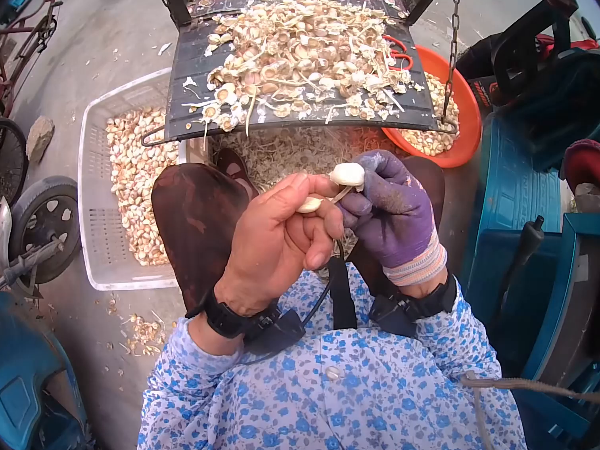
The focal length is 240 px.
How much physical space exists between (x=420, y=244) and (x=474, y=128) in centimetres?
87.8

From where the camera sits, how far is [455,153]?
766 mm

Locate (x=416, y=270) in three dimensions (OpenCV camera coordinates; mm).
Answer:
(113, 44, 215)

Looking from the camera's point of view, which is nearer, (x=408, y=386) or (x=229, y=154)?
(x=408, y=386)

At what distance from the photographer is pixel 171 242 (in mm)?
324

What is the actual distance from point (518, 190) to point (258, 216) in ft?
3.042

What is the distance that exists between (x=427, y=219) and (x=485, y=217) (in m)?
0.592

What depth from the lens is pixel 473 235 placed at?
0.599 m

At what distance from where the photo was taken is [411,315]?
9.53 inches

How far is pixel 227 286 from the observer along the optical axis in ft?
0.662

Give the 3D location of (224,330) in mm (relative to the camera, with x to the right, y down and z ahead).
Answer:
(-72, 100, 209)

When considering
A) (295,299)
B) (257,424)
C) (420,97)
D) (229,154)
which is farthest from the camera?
(229,154)

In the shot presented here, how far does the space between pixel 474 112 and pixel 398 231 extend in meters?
0.936

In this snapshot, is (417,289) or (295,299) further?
(295,299)

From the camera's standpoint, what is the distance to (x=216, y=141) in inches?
29.84

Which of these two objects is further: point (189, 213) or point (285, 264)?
point (189, 213)

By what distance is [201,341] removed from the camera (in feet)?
0.690

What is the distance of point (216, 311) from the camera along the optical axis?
20.3 cm

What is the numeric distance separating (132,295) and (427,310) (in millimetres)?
990

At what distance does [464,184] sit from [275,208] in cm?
100.4

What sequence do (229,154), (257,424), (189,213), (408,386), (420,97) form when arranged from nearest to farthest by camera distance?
1. (257,424)
2. (408,386)
3. (189,213)
4. (420,97)
5. (229,154)

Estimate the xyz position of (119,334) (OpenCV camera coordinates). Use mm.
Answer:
(-794, 474, 769)

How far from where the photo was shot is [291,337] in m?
0.214
